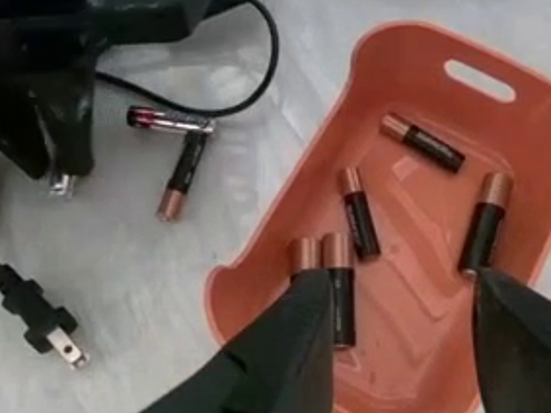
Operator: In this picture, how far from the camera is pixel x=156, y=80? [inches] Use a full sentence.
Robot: From the lens, pixel x=156, y=80 is about 13.1 inches away.
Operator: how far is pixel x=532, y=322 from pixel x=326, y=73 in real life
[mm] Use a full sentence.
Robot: The distance from pixel x=326, y=73 to pixel x=532, y=322 is 258 millimetres.
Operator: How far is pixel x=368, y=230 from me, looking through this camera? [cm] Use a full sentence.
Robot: In camera coordinates, pixel x=368, y=230 has a depth of 28.0 centimetres.
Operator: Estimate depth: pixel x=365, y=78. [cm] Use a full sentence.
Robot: Along the camera's viewing axis, pixel x=365, y=78 is 27.6 centimetres out.
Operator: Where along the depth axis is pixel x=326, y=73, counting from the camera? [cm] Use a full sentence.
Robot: The z-distance from the camera to pixel x=326, y=73 is 32.5 centimetres.
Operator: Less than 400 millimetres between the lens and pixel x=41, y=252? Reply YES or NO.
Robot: YES
